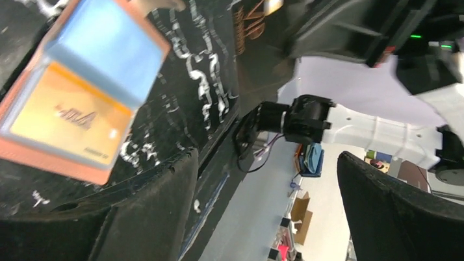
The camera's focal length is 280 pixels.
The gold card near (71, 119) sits 16.8 centimeters from the gripper's fingertips.
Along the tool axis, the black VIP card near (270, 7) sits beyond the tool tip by 4.7 centimeters.
